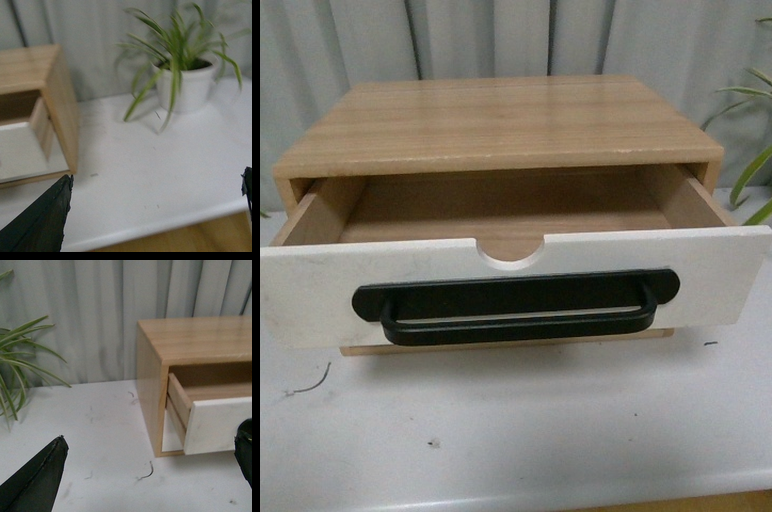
From the camera, how far is the drawer at pixel 4,155? Roughly is fine. Say it as you would aloud. Two hundred sixty-three millimetres.
The drawer at pixel 4,155, left of the hand or right of it? Left.
